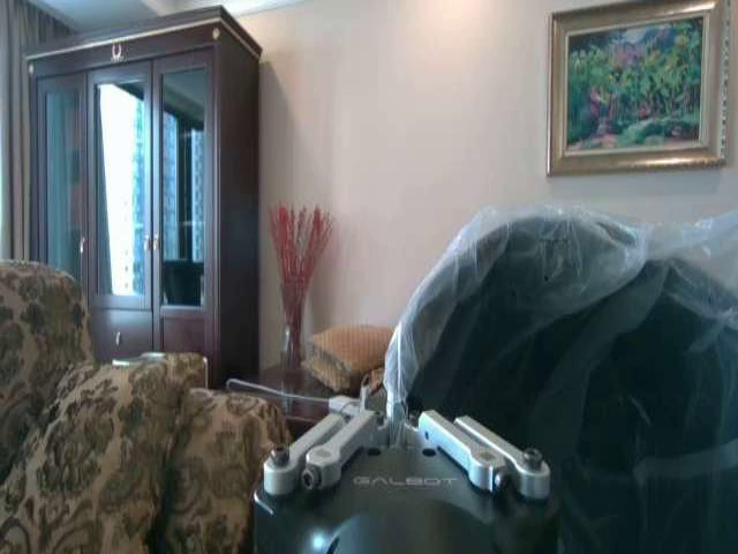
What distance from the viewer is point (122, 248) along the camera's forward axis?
2430 millimetres

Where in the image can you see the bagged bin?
[577, 381]

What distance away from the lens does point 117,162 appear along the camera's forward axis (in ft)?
8.025

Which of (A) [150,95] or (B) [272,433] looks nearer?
(B) [272,433]

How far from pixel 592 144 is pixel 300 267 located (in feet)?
5.806

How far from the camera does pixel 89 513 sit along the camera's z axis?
2.733 ft

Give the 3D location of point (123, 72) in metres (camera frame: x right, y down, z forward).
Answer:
(-1.596, -0.996, 2.386)

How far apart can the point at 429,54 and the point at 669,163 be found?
139.0cm

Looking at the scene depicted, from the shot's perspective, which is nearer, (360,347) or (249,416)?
(249,416)

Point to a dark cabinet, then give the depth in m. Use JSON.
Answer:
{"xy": [138, 196], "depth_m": 2.383}

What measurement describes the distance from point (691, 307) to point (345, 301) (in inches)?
88.62

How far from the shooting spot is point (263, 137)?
8.587 feet

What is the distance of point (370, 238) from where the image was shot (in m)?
2.400

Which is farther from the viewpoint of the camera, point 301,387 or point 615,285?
point 301,387

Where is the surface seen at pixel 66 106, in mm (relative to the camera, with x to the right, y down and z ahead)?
(-2120, -894, 2575)

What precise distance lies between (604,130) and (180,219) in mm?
2519

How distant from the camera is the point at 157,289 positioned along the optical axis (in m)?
2.323

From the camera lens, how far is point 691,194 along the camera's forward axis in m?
1.937

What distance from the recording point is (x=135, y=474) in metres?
0.875
